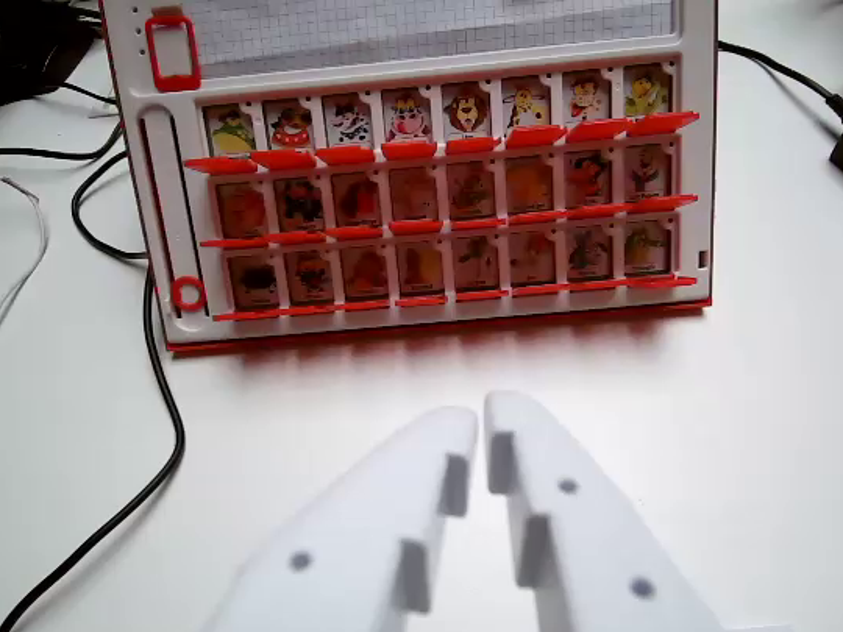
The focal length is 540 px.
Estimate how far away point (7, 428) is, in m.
0.291
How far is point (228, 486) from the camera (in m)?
0.265
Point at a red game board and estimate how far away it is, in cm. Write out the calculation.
Pixel: (428, 320)
Edges: (135, 177), (714, 177)
Apparent size = 714 − 135 = 579 px
Actual size ≈ 30.3 cm
Depth = focal length × actual size / apparent size = 540 × 30.3 / 579 = 28.3 cm
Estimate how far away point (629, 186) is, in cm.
29.3
